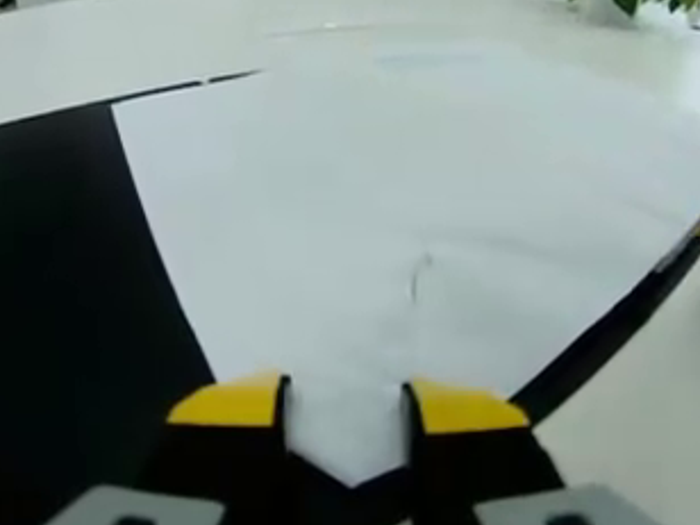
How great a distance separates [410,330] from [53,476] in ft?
0.37

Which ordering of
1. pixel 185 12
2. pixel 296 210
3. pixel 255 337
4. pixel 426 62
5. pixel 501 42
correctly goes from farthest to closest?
pixel 185 12 > pixel 501 42 > pixel 426 62 > pixel 296 210 > pixel 255 337

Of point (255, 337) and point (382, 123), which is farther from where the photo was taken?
point (382, 123)

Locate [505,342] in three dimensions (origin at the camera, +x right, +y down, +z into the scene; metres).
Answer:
(0.048, 0.026, 0.143)

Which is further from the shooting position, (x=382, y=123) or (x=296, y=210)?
(x=382, y=123)

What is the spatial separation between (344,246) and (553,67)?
310mm

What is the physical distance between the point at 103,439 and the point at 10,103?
31.9 centimetres

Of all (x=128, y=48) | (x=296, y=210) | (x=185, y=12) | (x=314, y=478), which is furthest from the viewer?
(x=185, y=12)

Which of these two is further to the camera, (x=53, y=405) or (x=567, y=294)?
(x=567, y=294)

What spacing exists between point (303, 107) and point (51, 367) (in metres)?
0.21

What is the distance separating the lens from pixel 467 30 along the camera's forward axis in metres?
0.52

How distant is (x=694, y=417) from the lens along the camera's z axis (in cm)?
11.9

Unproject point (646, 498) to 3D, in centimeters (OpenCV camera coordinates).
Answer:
(7.9, 7.0, 10.1)

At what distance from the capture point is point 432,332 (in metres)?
0.15

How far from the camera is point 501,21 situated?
0.60 metres

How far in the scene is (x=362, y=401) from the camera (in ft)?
0.42

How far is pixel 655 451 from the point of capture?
0.369 ft

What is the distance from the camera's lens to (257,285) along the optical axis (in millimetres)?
163

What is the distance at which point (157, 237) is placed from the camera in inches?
7.11

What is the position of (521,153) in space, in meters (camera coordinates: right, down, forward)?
(0.090, -0.054, 0.234)

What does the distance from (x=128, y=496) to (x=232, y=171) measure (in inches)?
7.10

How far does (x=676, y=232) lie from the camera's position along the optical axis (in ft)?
0.58

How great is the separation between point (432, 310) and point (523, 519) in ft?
0.32
